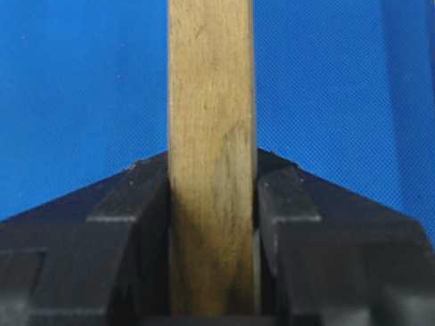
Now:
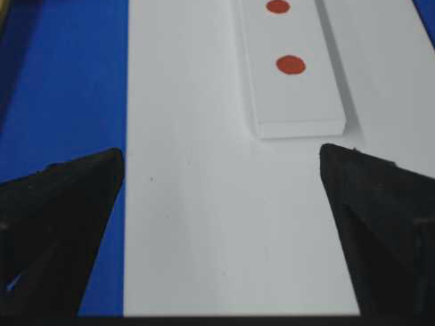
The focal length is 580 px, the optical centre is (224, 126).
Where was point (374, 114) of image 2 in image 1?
out of view
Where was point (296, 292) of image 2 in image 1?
out of view
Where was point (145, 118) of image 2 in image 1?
out of view
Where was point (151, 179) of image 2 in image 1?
out of view
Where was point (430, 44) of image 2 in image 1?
out of view
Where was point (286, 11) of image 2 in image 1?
out of view
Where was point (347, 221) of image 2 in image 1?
on the gripper
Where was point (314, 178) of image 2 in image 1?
out of view
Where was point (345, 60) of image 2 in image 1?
out of view
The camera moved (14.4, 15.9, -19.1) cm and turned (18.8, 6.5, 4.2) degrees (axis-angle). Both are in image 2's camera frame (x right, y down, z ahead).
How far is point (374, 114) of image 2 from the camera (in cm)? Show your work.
Match in image 1: out of view, so can't triangulate
Estimated depth: about 38.9 cm
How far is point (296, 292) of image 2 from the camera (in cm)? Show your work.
Match in image 1: out of view, so can't triangulate
Estimated depth: about 31.0 cm
